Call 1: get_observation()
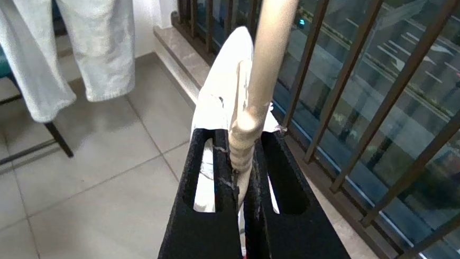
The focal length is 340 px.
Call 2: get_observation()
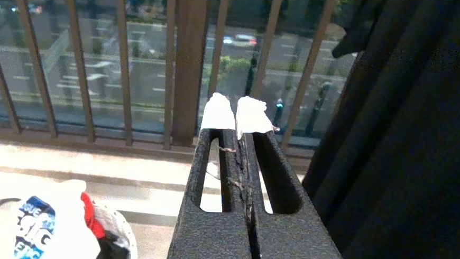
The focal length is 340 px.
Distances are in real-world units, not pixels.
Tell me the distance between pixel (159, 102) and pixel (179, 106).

7.3 cm

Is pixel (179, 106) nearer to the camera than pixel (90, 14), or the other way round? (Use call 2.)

pixel (90, 14)

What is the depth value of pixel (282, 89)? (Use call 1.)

113.8 cm

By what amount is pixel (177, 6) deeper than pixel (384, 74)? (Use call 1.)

79.1 cm

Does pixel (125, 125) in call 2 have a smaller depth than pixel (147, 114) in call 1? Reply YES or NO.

YES

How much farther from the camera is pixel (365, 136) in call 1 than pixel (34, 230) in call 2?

14.4 cm

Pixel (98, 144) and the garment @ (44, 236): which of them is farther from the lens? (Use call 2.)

pixel (98, 144)

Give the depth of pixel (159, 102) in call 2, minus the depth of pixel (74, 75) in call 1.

-61.5 cm

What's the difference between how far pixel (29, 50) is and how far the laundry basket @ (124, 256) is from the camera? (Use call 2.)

13.8 cm

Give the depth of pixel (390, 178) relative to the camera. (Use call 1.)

88.0 cm

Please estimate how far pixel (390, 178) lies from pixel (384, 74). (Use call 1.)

27.4 cm

